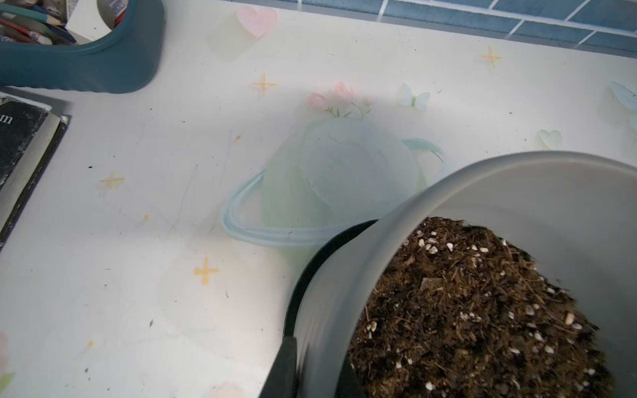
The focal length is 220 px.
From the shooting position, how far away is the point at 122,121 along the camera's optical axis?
247 millimetres

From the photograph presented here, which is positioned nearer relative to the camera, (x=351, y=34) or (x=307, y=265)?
(x=307, y=265)

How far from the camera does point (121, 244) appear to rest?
0.214m

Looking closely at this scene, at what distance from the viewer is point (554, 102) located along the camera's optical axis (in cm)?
34.8

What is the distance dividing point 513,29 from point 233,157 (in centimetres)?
46.3

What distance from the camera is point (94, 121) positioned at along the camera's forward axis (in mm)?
242

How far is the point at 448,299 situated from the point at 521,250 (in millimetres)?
58

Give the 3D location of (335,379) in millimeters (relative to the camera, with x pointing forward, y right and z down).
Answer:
(62, 5, 48)

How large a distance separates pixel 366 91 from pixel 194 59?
219mm

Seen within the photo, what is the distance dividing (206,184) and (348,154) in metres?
0.165

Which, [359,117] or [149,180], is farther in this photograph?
[359,117]

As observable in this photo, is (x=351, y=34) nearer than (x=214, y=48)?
No

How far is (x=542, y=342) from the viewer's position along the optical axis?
139mm

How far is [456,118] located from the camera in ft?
1.026

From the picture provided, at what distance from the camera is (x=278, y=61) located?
11.71 inches

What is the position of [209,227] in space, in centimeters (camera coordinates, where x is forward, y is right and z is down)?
(23.0, -11.4, 2.8)

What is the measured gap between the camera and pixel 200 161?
0.247 metres

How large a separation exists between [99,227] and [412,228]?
288 millimetres

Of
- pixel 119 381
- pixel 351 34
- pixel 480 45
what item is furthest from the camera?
pixel 480 45

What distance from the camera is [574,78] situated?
0.367 metres

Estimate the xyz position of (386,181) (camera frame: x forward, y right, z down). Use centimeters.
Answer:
(27.1, 8.0, -1.8)

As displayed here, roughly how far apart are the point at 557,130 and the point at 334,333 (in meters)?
0.446

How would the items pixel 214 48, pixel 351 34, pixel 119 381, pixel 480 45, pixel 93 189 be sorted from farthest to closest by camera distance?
pixel 480 45 > pixel 351 34 > pixel 214 48 > pixel 93 189 > pixel 119 381
